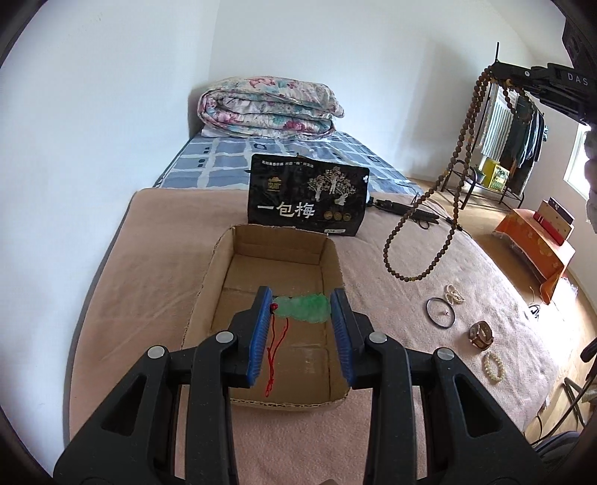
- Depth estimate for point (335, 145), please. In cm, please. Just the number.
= 119.9
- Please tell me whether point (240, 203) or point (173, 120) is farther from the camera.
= point (173, 120)
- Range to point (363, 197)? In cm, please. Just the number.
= 45.4
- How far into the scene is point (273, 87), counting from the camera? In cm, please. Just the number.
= 92.3
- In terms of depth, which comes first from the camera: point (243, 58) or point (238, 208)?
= point (238, 208)
